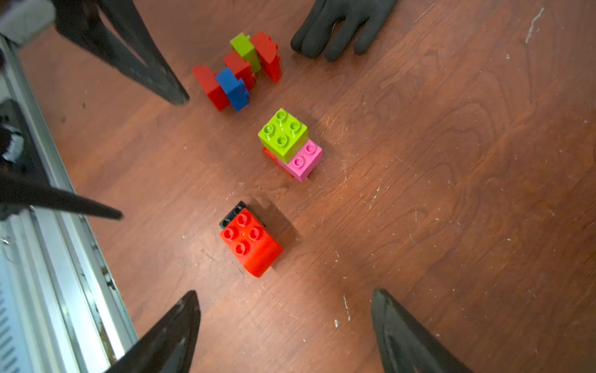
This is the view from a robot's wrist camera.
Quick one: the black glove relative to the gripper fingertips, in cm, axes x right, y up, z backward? (2.3, 20.6, -15.2)
